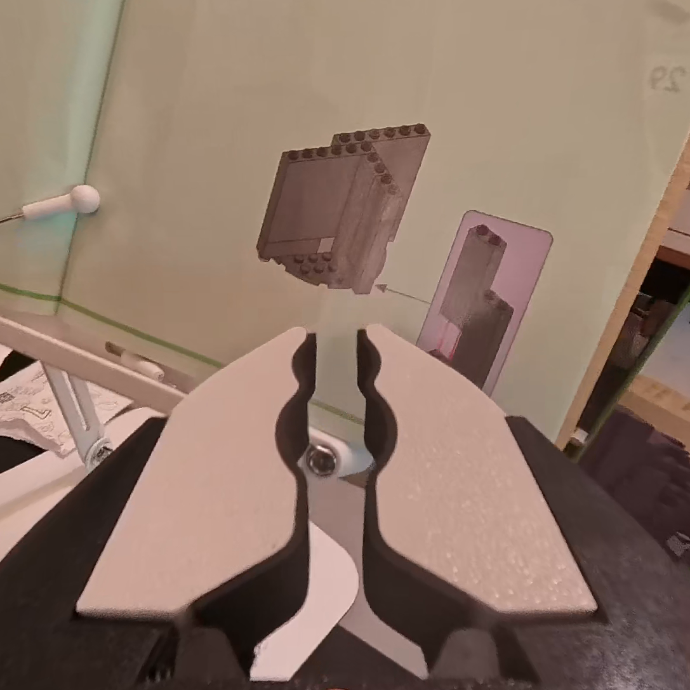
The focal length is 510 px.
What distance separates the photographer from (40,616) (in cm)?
6.0

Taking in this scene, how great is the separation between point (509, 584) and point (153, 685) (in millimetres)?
44

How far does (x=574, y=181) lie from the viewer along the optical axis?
16.1 centimetres

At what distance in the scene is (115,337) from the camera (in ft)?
0.654

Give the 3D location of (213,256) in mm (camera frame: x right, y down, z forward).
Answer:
(-48, -32, 188)

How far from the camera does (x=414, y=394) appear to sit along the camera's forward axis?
0.331 feet

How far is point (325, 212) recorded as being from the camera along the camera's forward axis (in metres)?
0.178

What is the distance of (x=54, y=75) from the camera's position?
0.621 feet

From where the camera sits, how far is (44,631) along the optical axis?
59mm

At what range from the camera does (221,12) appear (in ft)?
0.592

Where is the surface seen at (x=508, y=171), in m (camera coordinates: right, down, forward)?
(0.052, -0.054, 0.165)

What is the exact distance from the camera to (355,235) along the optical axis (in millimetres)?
177

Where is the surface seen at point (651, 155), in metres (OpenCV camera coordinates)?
(0.091, -0.055, 0.156)
